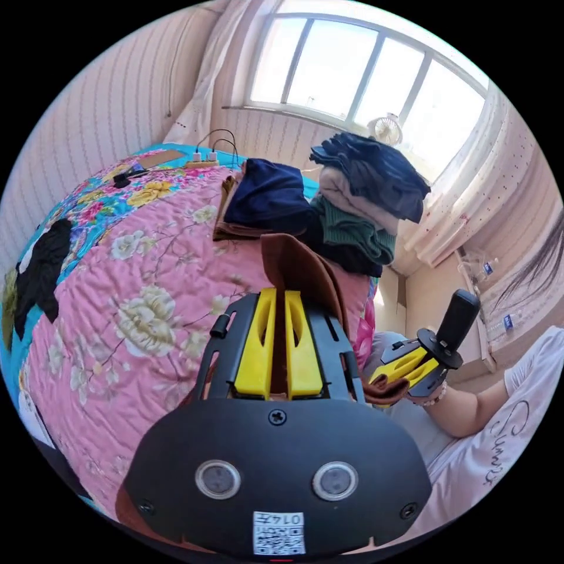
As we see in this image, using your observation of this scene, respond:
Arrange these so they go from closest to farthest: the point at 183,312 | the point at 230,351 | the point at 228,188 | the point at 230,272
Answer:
the point at 230,351 → the point at 183,312 → the point at 230,272 → the point at 228,188

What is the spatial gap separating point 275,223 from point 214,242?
0.578 ft

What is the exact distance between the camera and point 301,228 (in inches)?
16.56

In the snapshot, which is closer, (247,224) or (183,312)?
(183,312)

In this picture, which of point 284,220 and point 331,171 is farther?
point 284,220

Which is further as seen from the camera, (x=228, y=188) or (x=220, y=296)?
(x=228, y=188)

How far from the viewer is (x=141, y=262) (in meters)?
0.333

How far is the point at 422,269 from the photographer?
132.5cm

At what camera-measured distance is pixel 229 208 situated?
0.400m

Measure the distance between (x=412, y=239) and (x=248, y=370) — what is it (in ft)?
5.195

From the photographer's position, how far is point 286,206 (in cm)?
39.4

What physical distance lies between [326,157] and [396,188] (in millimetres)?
186

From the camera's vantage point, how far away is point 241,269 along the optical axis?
0.396m

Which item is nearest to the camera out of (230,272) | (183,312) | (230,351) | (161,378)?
(230,351)

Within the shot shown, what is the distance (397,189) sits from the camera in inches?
11.17

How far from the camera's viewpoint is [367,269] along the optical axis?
45.5cm

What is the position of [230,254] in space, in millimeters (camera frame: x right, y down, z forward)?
(-144, -88, 414)

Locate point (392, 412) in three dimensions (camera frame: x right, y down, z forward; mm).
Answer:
(252, 292, 273)

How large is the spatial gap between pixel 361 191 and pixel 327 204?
4.28 inches

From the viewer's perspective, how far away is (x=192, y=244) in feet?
1.314

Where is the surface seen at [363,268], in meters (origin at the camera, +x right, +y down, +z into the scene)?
(0.231, -0.059, 0.452)

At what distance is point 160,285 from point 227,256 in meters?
0.184

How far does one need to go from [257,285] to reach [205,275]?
0.127 m
